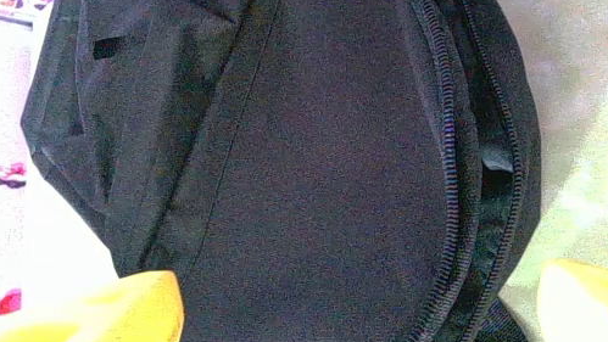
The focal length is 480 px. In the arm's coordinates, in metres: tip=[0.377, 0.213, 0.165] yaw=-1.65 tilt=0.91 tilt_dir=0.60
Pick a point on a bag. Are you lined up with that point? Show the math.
Bag: at (279, 108)
Going straight down, the gripper lands at: (575, 241)
Offset right in the image ≈ -0.124 m
Offset up in the image ≈ 0.069 m
Image right, in the arm's axes = (cos(yaw), sin(yaw)) = (cos(-1.65), sin(-1.65)) = (-0.079, -0.997)
Image up, in the arm's axes = (-sin(yaw), cos(yaw)) = (0.997, -0.079)
Move = offset right * image right + offset up * image up = -0.124 * (-0.079, -0.997) + 0.069 * (0.997, -0.079) = (0.079, 0.118) m
New position = tip + move = (0.377, 0.213) + (0.079, 0.118) = (0.456, 0.331) m
Distance to move = sqrt(0.079^2 + 0.118^2) = 0.142 m
Lined up (within 0.02 m)? 0.142 >= 0.02, so no
